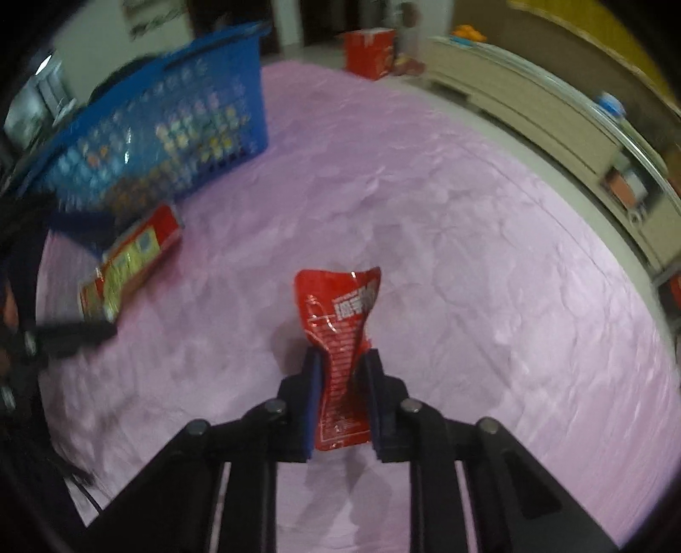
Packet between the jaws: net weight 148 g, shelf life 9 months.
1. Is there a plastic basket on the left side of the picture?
Yes, there is a plastic basket at the upper left.
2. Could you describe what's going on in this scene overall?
A black two-jaw gripper is positioned around a small red packet on a wide pink surface. A blue basket and another colorful packet sit to the left. In the background, a long low cabinet runs along the wall with a few items on and around it.
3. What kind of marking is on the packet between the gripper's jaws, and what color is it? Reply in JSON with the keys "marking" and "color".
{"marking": "printed lettering", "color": "white"}
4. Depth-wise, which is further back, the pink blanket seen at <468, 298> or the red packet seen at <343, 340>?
pink blanket
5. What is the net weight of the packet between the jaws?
148 g
